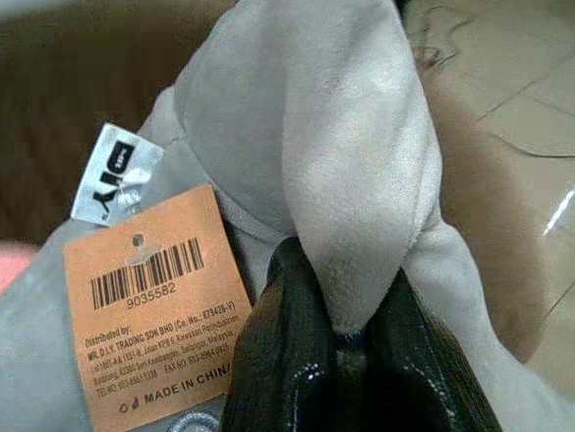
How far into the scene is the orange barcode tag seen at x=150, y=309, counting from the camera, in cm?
10.7 centimeters.
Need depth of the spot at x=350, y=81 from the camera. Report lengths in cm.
7.8 centimeters.
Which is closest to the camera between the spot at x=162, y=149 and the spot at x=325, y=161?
The spot at x=325, y=161.
